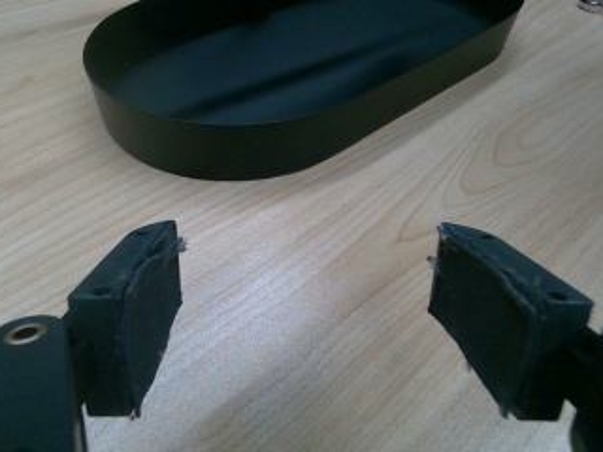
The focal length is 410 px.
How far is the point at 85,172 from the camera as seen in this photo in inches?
7.17

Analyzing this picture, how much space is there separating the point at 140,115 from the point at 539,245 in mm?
173

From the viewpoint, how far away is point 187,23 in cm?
26.1

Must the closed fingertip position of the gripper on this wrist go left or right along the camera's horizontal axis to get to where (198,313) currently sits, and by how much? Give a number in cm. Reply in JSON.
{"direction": "left", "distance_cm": 3.6}

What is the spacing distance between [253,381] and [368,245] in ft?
0.23

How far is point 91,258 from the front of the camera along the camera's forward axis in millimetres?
152

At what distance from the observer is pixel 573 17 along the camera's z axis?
33.0 cm

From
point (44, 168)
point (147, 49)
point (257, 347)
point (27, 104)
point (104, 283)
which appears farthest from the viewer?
point (147, 49)

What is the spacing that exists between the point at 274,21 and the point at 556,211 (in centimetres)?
21.8

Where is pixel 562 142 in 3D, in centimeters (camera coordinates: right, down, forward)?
(13.4, -4.3, 22.2)

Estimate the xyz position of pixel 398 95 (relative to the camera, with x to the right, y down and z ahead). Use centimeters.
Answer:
(4.9, -6.7, 21.3)

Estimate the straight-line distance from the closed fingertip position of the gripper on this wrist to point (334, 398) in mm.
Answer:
48

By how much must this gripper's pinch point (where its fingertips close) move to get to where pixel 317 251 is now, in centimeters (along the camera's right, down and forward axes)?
(0.6, 0.3, 4.9)

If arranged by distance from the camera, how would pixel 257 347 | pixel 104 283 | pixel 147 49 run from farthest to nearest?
1. pixel 147 49
2. pixel 257 347
3. pixel 104 283

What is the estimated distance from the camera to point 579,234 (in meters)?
0.18

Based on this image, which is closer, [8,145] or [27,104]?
[8,145]

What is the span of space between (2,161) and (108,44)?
85mm

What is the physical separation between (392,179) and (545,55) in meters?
0.18

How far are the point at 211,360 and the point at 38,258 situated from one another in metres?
0.08

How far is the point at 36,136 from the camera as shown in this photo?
0.646 feet

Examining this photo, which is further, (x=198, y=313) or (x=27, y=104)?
(x=27, y=104)

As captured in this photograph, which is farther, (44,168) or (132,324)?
(44,168)

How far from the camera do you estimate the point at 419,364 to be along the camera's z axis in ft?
0.45

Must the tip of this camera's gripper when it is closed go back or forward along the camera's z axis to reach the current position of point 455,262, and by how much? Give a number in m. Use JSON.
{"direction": "back", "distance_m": 0.021}

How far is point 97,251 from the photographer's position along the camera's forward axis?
0.15 metres

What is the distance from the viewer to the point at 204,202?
0.576ft

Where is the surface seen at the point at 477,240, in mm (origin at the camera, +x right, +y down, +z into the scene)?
(38, 3, 91)
